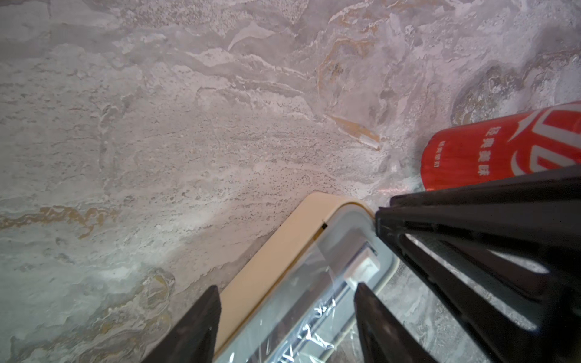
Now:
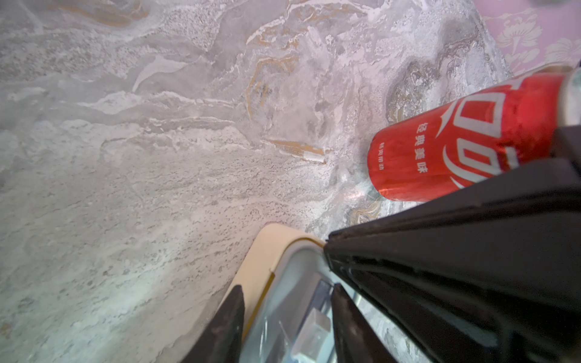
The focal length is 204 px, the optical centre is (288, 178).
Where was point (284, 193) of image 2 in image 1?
[334, 168]
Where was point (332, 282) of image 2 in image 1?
[375, 248]
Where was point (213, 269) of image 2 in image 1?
[262, 217]
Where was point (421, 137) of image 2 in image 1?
[490, 140]
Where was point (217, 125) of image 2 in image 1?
[289, 93]
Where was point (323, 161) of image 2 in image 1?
[377, 148]
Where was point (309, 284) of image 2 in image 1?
[353, 241]
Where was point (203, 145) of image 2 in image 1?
[274, 108]
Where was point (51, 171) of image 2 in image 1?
[160, 103]
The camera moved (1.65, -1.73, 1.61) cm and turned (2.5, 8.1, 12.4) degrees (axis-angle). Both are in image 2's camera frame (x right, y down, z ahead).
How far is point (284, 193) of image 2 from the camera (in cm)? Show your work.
In image 1: (334, 168)
Lens distortion: small
Without the rotation = (334, 168) rotated by (-2.5, -8.1, -12.4) degrees = (302, 171)
Shift in y = 171 - 193 = -22 px
Pixels from centre = 171 - 178 = -7 px
Depth = (focal length * move down - pixels from centre * move ahead) / shift = (204 * (-1.73) - (-7) * 1.61) / (-22) = (-352.92 - (-11.27)) / (-22) = -341.65 / (-22) = 15.5 cm
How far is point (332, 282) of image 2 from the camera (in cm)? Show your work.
In image 1: (375, 248)
Lens distortion: small, but non-square pixels can throw off triangulation
Estimated depth ~ 10.4 cm
